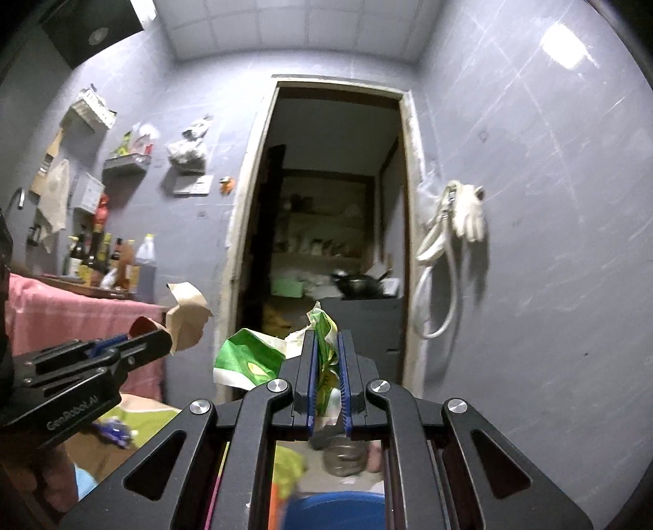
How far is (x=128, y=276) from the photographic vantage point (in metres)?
0.692

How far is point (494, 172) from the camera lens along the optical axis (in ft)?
1.978

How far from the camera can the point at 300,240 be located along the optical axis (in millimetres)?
2215

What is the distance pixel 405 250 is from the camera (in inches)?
40.54

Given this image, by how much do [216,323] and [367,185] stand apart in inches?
77.37

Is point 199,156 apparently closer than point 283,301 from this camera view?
Yes

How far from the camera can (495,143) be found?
575 millimetres

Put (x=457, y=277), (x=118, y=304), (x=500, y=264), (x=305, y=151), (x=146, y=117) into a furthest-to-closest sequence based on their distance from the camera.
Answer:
1. (x=305, y=151)
2. (x=146, y=117)
3. (x=457, y=277)
4. (x=500, y=264)
5. (x=118, y=304)

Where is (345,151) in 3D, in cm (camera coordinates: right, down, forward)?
(18.7, -101.9, 195.4)

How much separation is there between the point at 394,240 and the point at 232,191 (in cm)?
120.9

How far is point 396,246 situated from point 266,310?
1029mm

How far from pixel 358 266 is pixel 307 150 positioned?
1.108 m

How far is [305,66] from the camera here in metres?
1.055

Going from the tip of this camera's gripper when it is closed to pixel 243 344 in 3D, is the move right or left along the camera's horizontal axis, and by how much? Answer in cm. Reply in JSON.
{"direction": "left", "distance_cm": 3.9}

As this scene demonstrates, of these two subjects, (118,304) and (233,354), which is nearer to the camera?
(233,354)

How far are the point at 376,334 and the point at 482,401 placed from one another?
0.696 m

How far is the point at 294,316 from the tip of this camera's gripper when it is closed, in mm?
1913

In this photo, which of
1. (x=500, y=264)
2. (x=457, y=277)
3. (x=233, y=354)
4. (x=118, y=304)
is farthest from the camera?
(x=457, y=277)

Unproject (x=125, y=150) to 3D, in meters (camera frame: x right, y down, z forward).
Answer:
(-0.932, -0.569, 0.797)

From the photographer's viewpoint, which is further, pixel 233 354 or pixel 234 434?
pixel 233 354

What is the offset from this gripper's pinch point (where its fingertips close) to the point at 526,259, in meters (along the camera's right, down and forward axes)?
(0.510, -0.067, 0.352)

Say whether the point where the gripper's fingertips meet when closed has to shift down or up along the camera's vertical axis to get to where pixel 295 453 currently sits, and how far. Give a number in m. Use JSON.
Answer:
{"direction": "down", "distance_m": 0.304}

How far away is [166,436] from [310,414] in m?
0.046

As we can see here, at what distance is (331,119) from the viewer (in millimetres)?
1532

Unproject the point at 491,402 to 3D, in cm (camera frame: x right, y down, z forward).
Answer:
(47.4, 37.1, 51.9)

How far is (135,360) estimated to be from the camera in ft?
0.340

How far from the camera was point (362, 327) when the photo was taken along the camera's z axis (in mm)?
1220
